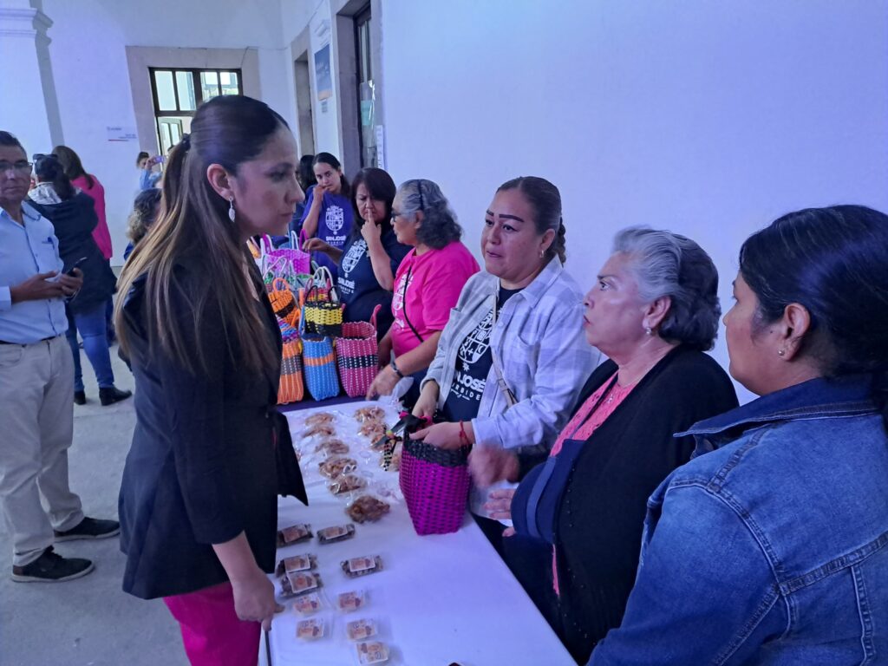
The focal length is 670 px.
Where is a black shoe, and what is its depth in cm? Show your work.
Position in the image: (51, 568)
Opposite edges: (12, 572), (93, 564)
Apparent size = √((93 - 12)² + (572 - 564)²) = 81 px
Physical size ≈ 25.4 cm
Distance = focal length · physical size / apparent size = 670 · 25.4 / 81 = 210.1 cm
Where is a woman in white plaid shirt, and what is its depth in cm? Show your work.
Position in the image: (512, 338)
Opposite edges: (485, 532), (541, 179)
Apparent size = √((541 - 485)² + (532 - 179)²) = 357 px
Physical size ≈ 87.7 cm
Distance = focal length · physical size / apparent size = 670 · 87.7 / 357 = 164.6 cm
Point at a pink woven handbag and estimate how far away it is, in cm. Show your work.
Position in the image: (434, 486)
Opposite edges: (427, 444), (442, 533)
Apparent size = √((442 - 427)² + (533 - 444)²) = 90 px
Physical size ≈ 19.3 cm
Distance = focal length · physical size / apparent size = 670 · 19.3 / 90 = 143.7 cm
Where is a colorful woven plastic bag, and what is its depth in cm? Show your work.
Position in the image: (318, 362)
Opposite edges: (300, 290), (327, 397)
Apparent size = √((327 - 300)² + (397 - 290)²) = 110 px
Physical size ≈ 36.0 cm
Distance = focal length · physical size / apparent size = 670 · 36.0 / 110 = 219.3 cm
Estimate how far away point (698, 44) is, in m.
1.57
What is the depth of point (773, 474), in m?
0.84
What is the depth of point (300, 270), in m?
2.51
